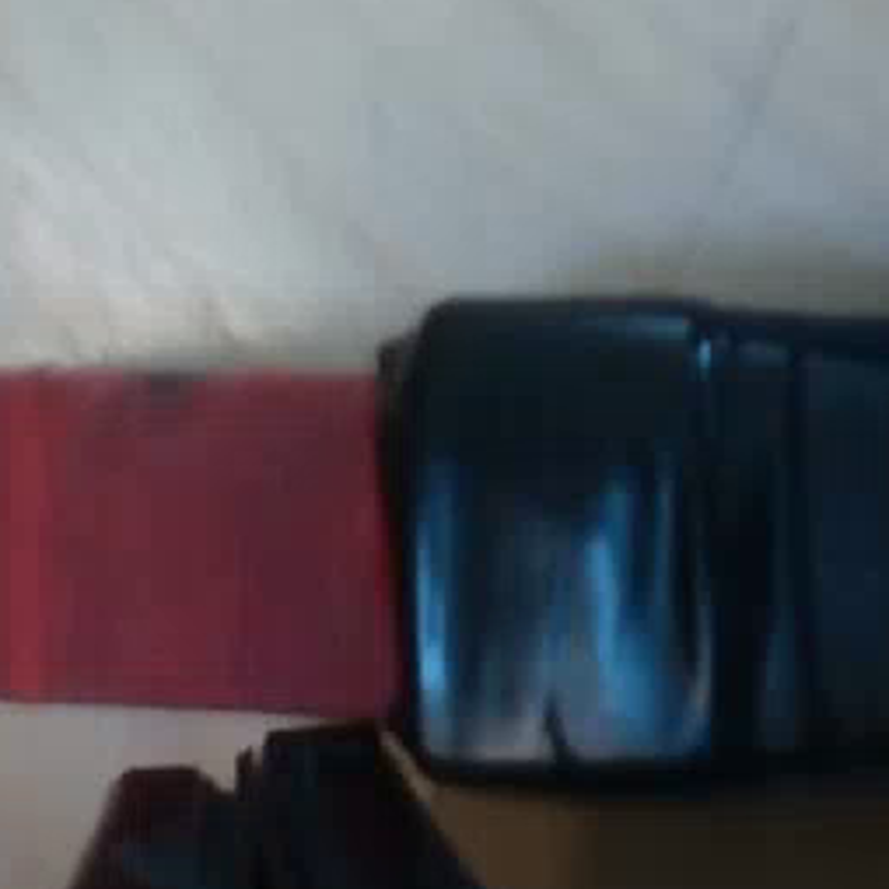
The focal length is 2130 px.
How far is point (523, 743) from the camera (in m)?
0.112
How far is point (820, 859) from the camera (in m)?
0.130
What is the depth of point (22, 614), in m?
0.127
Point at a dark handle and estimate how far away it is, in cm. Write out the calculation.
Pixel: (715, 540)
Endpoints: (857, 320), (857, 771)
Size in the image = 771 − 320 = 451 px
Actual size ≈ 2.3 cm
Depth = focal length × actual size / size in the image = 2130 × 2.3 / 451 = 10.9 cm
